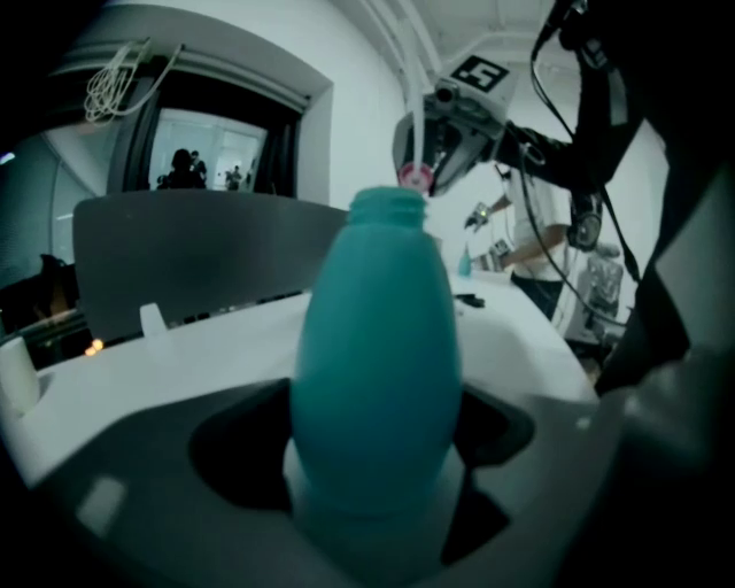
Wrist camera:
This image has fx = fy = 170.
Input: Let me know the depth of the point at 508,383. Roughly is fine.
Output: ~0.14m
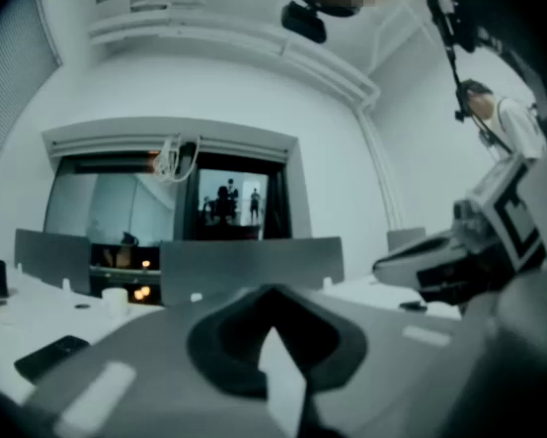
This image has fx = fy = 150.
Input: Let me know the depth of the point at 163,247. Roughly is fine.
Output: ~0.46m
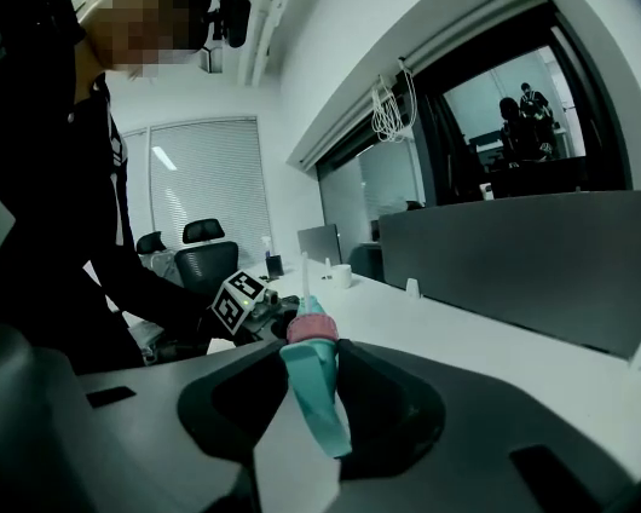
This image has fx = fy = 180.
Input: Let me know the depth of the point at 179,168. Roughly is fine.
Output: ~1.41m
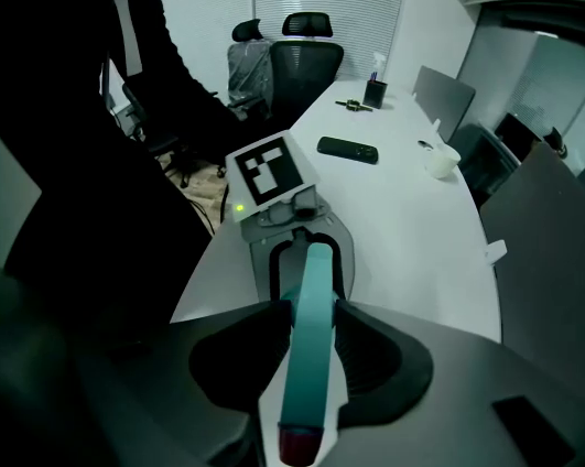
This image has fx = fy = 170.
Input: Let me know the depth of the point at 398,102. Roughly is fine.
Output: ~0.67m
